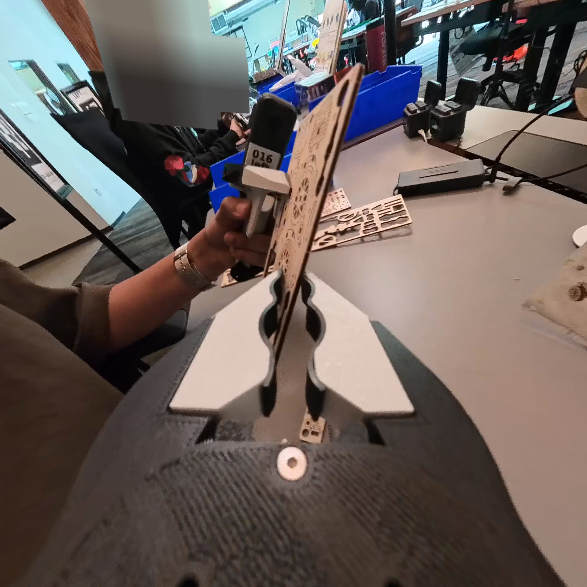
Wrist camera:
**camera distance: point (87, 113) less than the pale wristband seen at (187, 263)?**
No

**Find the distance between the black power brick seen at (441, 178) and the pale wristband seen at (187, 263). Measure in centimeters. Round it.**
43

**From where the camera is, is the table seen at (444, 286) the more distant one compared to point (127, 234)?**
No

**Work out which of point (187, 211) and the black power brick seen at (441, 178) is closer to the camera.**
black power brick seen at (441, 178)

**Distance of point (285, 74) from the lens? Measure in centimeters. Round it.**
198

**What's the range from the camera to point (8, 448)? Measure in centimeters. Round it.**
21

